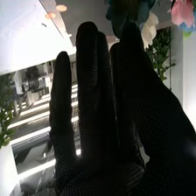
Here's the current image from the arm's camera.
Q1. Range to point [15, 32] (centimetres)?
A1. 15.4 centimetres, roughly.

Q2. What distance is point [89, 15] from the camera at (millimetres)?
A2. 149 millimetres from the camera.

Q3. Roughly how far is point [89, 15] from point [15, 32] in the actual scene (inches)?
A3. The distance is about 4.7 inches.

